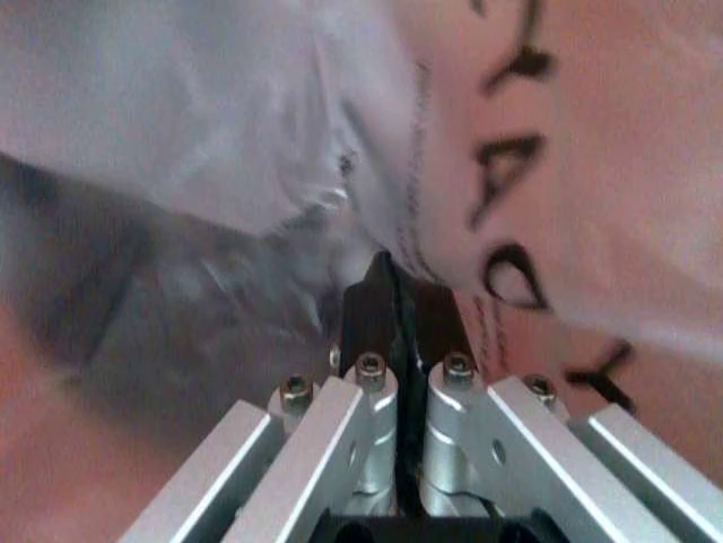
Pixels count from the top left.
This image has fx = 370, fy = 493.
Is the separation between pixel [375, 306] and the camera under 6 in? True or false?
True

Need depth of pixel [419, 308] from the camera. I need it in inches. Answer in a sentence.
The range from the camera to pixel [419, 308] is 4 in.

